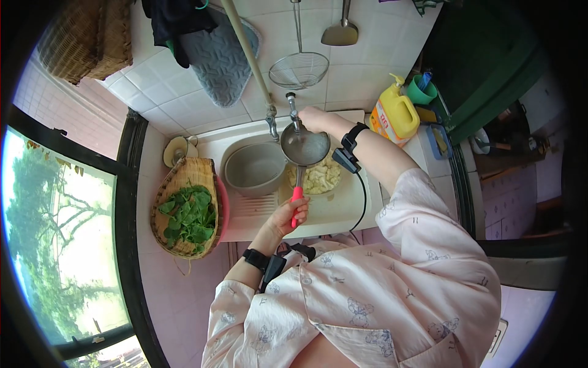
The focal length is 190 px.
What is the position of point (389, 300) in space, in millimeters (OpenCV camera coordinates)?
(118, 139, 165)

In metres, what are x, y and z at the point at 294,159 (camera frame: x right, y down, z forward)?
(0.018, -0.075, 0.623)

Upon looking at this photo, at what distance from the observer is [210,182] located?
1.991 feet

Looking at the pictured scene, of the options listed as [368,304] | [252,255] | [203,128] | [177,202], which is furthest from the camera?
[203,128]

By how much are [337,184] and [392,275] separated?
58.6 cm

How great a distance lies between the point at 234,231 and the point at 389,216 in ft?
1.906

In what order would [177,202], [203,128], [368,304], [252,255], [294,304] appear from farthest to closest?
[203,128], [177,202], [252,255], [294,304], [368,304]

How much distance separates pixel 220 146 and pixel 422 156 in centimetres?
78.3

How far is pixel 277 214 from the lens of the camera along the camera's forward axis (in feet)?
1.493

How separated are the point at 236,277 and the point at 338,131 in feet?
1.275

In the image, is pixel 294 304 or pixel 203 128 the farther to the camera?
pixel 203 128

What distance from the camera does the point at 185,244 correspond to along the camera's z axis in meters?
0.564

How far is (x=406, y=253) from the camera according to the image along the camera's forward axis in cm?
23.0

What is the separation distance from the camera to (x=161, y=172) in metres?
0.662

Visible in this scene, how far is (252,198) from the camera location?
75.3 centimetres

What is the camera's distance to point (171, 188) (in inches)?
24.51

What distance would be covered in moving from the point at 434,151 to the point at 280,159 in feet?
2.076

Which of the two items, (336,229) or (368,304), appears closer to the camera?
(368,304)

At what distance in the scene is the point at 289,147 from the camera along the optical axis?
0.649 m

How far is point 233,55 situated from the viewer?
37.5 centimetres

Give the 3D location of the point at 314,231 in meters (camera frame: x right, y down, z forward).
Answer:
(0.089, 0.170, 0.638)

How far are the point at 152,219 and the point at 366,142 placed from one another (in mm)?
734
